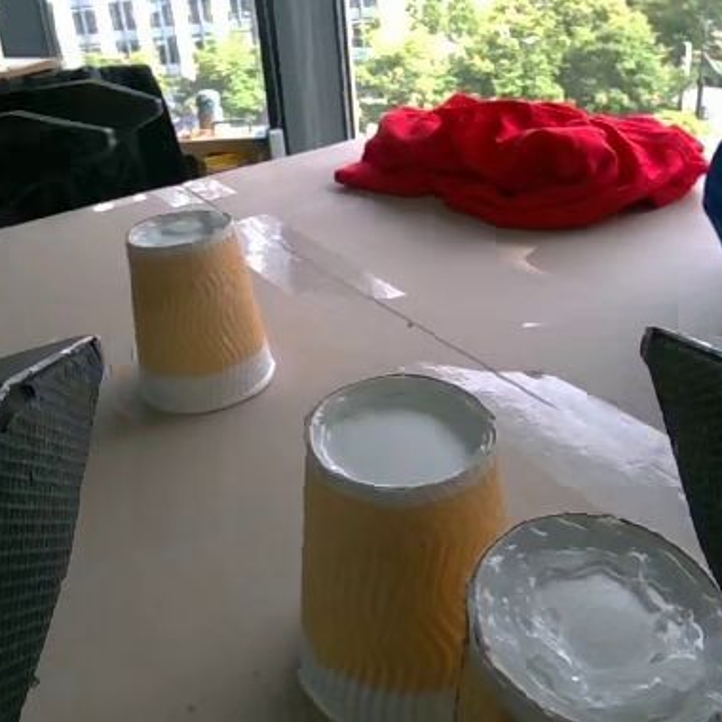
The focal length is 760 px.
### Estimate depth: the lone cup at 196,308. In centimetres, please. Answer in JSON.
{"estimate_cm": 35.5}

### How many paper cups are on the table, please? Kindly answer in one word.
Three

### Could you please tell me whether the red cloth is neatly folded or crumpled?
Crumpled

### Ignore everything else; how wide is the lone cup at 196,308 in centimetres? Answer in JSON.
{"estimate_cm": 6.0}

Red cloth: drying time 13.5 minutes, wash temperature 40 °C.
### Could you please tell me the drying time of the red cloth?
13.5 minutes

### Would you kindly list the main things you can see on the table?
Paper cups, a red cloth and clear tape

